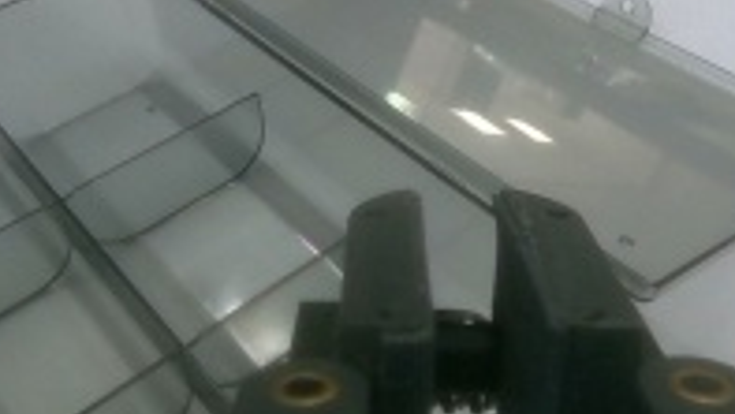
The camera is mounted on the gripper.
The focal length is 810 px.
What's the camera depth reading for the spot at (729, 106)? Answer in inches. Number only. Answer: 9.8
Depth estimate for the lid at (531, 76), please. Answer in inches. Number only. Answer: 10.5
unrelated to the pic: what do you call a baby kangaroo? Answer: A joey
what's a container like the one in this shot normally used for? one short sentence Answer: It's normally used to store and sort small items in separate compartments.
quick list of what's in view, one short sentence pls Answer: A clear plastic compartment box with its lid open, and the dark jaws of a gripper in front of it.
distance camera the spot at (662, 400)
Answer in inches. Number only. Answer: 2.6
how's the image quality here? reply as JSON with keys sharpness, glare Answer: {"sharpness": "soft, a bit blurry", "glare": "bright reflections on the clear plastic"}
